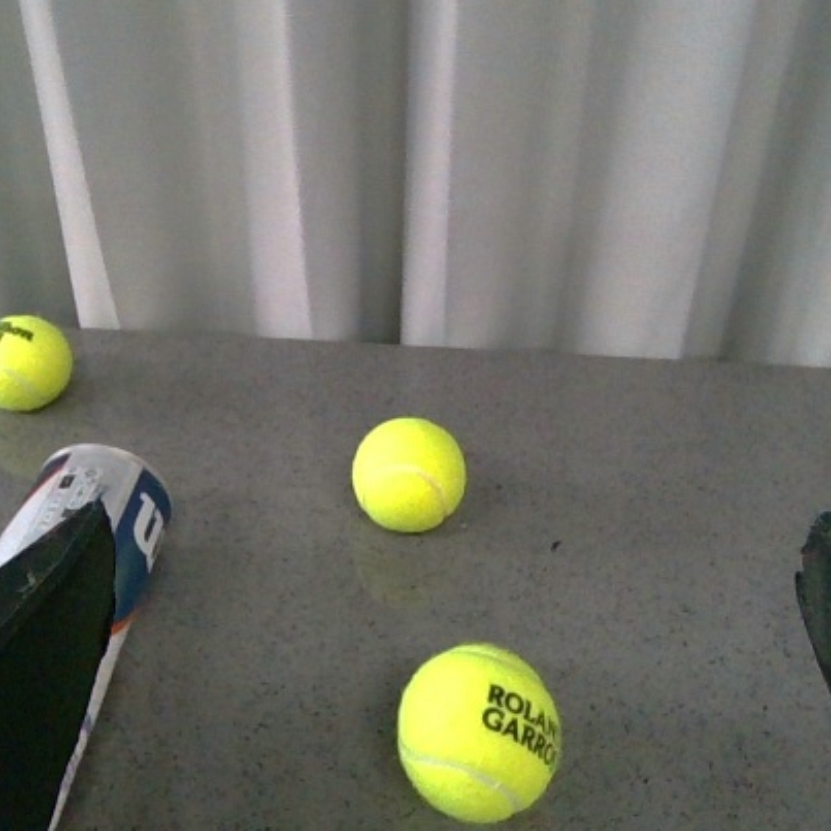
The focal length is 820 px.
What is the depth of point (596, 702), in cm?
39.8
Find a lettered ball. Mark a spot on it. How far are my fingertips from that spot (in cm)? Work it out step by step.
Where the fingertips would meet: at (440, 530), depth ≈ 10.0 cm
Lettered ball: at (19, 357), depth ≈ 56.9 cm
Ahead = object depth - fingertip depth = 56.9 - 10.0 = 46.9 cm
Right of the fingertips ≈ -25.6 cm
Down from the fingertips ≈ -1.4 cm
Distance = √(ahead² + right² + down²) = √(46.9² + (-25.6)² + (-1.4)²) = 53.5 cm
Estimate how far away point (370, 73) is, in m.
0.605
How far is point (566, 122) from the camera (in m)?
0.613
